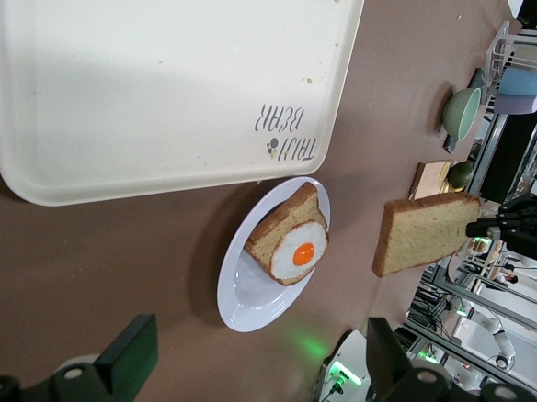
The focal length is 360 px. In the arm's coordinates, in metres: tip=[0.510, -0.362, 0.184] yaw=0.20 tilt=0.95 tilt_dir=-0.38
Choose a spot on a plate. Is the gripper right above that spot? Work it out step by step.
Plate: pixel (252, 299)
Going straight down, the gripper lands at: (81, 203)
Error right in the picture ≈ 0.149 m
Error up in the picture ≈ -0.215 m
Picture right, in the arm's axes = (cos(yaw), sin(yaw)) = (cos(0.20), sin(0.20)) = (0.980, 0.199)
Picture up, in the arm's axes = (-sin(yaw), cos(yaw)) = (-0.199, 0.980)
Move = error right * picture right + error up * picture up = 0.149 * (0.980, 0.199) + (-0.215) * (-0.199, 0.980) = (0.189, -0.181) m
New position = tip + move = (0.510, -0.362) + (0.189, -0.181) = (0.699, -0.543) m
Distance to move = sqrt(0.189^2 + (-0.181)^2) = 0.262 m
Lined up (within 0.02 m)? 0.262 >= 0.02, so no
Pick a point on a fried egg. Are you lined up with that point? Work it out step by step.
Fried egg: pixel (299, 251)
Going straight down, the gripper lands at: (81, 203)
Error right in the picture ≈ 0.215 m
Error up in the picture ≈ -0.161 m
Picture right, in the arm's axes = (cos(yaw), sin(yaw)) = (cos(0.20), sin(0.20)) = (0.980, 0.199)
Picture up, in the arm's axes = (-sin(yaw), cos(yaw)) = (-0.199, 0.980)
Move = error right * picture right + error up * picture up = 0.215 * (0.980, 0.199) + (-0.161) * (-0.199, 0.980) = (0.243, -0.115) m
New position = tip + move = (0.510, -0.362) + (0.243, -0.115) = (0.753, -0.477) m
Distance to move = sqrt(0.243^2 + (-0.115)^2) = 0.269 m
Lined up (within 0.02 m)? 0.269 >= 0.02, so no
